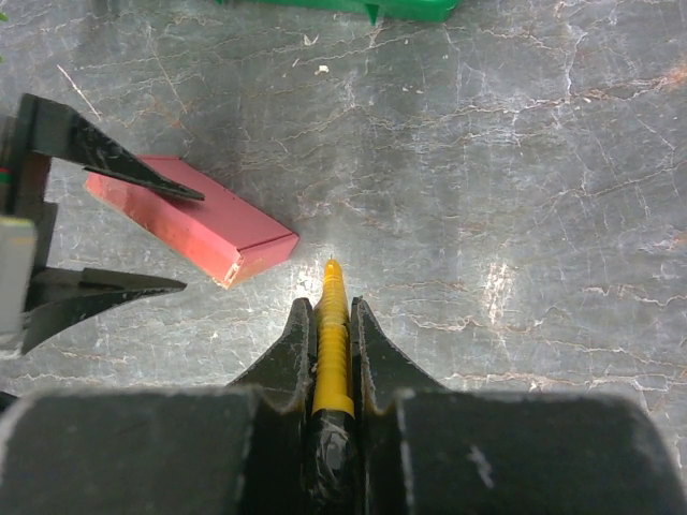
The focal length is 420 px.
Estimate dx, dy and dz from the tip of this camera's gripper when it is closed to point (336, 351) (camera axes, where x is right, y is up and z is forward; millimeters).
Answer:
(1, -6, -40)

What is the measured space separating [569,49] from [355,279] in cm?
21.2

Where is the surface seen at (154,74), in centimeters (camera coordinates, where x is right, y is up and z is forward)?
(-15.9, 15.6, 35.3)

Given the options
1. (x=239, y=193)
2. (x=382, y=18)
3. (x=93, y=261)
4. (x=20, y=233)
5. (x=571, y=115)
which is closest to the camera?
(x=20, y=233)

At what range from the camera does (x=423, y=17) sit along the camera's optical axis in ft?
0.933

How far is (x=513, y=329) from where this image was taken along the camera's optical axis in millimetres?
295

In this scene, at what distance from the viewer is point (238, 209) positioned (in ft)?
1.025

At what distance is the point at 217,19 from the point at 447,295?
282 mm

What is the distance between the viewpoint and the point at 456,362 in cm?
30.8

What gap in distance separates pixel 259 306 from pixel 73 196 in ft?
0.689

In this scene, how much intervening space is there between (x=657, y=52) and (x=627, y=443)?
319 mm

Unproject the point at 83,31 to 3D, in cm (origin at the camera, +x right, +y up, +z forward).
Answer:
(-22.9, 20.1, 36.8)

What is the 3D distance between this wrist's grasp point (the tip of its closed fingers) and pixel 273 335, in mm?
208

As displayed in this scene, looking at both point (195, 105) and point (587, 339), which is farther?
point (195, 105)

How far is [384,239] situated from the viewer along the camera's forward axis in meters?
0.314

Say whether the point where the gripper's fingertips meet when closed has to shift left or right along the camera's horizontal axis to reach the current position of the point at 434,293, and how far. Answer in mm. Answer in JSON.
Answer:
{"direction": "right", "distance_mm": 70}

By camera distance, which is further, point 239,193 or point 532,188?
point 239,193

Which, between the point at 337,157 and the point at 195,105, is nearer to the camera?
the point at 337,157

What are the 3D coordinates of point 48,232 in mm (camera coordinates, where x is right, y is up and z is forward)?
(-167, 15, 237)

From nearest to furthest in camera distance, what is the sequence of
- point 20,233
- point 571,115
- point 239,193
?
point 20,233, point 571,115, point 239,193

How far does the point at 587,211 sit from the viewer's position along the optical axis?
0.907 feet

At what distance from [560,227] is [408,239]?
0.103 meters

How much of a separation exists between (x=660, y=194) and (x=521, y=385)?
0.509 ft

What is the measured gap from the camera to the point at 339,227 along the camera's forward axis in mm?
322

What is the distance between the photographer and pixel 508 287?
294 millimetres

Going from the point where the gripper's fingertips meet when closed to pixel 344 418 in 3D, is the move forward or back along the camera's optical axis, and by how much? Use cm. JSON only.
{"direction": "back", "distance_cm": 6.5}

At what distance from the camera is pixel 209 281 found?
14.04 inches
